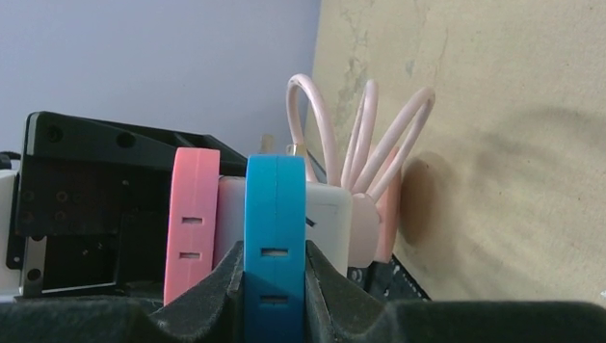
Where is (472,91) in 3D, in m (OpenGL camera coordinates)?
(0.125, 0.059, -0.313)

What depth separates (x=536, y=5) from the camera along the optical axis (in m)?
0.257

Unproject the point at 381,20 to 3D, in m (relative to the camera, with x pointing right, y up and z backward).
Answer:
(0.086, 0.167, -0.465)

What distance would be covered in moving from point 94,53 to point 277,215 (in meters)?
0.664

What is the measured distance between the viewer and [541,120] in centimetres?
25.2

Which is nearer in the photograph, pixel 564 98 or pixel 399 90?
pixel 564 98

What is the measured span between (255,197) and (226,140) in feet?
2.120

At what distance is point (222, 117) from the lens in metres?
0.728

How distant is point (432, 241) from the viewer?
0.359m

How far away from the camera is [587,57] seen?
0.224 m

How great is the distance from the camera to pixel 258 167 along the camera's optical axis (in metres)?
0.116

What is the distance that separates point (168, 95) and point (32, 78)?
21.4cm

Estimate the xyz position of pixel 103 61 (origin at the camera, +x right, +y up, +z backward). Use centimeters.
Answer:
(-32.5, 17.9, -65.8)

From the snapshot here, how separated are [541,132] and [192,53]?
1.862 feet

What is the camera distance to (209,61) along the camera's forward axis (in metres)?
0.693

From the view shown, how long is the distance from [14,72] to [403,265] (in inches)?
25.51

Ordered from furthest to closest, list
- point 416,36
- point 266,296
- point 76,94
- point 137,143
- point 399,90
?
point 76,94 → point 399,90 → point 416,36 → point 137,143 → point 266,296

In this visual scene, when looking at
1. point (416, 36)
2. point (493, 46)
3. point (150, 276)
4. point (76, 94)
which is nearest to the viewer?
point (150, 276)

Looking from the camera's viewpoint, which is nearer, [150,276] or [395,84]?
[150,276]

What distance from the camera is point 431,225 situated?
362 mm

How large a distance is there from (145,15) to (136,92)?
4.95 inches

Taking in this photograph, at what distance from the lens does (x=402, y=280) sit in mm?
400
